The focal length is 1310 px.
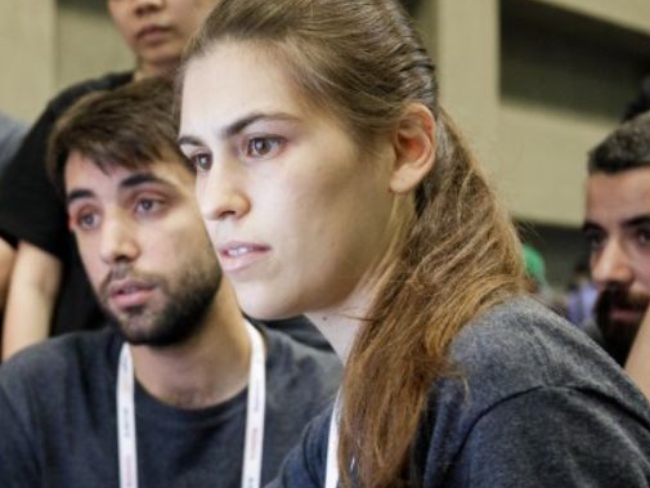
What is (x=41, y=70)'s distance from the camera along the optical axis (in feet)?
20.8

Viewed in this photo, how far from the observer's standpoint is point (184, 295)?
193 centimetres

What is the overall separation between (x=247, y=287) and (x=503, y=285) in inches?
8.9

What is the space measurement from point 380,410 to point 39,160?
154 centimetres

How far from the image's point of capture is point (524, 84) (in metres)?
9.84

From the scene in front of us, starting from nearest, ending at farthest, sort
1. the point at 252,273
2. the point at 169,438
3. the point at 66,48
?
the point at 252,273 → the point at 169,438 → the point at 66,48

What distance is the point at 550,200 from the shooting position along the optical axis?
10266 millimetres

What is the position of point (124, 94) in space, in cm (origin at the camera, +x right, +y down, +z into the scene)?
(-32, -24, 205)

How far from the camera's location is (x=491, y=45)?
8.77 metres

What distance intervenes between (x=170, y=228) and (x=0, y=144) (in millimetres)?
1096

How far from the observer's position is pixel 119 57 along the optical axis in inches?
277

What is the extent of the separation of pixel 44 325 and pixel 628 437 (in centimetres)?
158

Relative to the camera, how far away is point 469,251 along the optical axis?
1185mm

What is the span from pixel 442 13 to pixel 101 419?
22.0 feet

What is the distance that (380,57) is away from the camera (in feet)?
4.06

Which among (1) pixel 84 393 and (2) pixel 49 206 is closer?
(1) pixel 84 393

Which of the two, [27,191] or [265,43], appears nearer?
[265,43]

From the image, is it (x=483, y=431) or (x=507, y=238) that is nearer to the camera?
(x=483, y=431)

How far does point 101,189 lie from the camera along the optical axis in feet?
6.55

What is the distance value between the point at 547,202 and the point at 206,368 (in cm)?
848

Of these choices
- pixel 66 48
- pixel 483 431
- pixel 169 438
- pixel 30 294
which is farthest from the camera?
pixel 66 48

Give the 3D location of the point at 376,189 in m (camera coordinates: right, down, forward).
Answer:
(0.05, -0.05, 1.23)

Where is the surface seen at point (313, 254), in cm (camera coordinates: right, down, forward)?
(-1, 1, 119)
